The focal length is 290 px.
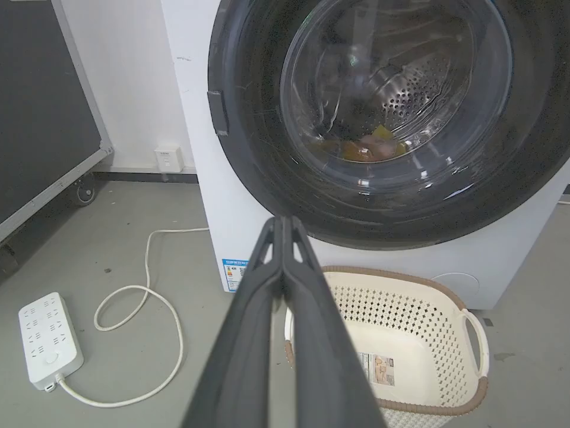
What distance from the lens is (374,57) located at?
1.313 ft

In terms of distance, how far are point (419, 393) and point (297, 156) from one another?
487 mm

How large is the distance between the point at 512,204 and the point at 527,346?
385 millimetres

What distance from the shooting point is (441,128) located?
441 mm

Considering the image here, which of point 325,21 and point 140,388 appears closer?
point 325,21

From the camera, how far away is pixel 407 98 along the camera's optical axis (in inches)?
16.83

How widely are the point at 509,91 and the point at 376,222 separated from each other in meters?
0.251

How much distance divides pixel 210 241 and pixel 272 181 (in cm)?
50.7

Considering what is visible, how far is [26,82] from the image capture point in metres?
0.784

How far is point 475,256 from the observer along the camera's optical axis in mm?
545

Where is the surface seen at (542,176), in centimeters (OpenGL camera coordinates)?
(35.6, 5.2, -38.4)

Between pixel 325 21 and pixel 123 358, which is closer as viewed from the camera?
pixel 325 21

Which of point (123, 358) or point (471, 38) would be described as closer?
point (471, 38)

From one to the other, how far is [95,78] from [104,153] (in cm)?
27.7

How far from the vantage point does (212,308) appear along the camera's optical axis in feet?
2.323

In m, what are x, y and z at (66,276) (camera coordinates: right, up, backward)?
(-0.629, -0.181, -0.828)

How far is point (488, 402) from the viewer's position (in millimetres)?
516

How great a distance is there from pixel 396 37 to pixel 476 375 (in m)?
0.495

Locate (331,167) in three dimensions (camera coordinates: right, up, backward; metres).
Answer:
(0.080, 0.079, -0.500)

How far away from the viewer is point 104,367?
24.00 inches

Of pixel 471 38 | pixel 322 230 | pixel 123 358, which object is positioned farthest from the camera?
pixel 123 358

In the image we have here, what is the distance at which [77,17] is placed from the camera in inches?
35.05

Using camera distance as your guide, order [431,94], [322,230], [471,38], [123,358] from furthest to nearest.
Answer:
[123,358]
[322,230]
[431,94]
[471,38]
